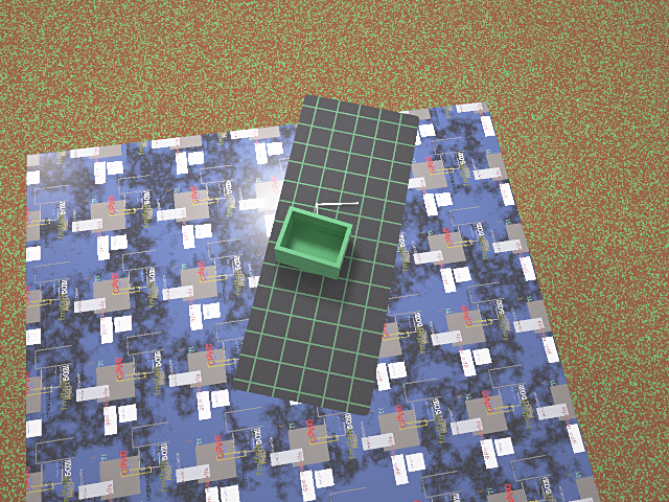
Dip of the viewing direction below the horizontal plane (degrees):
70
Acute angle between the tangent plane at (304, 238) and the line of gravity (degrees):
90
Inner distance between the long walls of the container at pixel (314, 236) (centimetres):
7
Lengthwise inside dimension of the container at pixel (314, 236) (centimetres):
10
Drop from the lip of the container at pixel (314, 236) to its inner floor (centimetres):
6
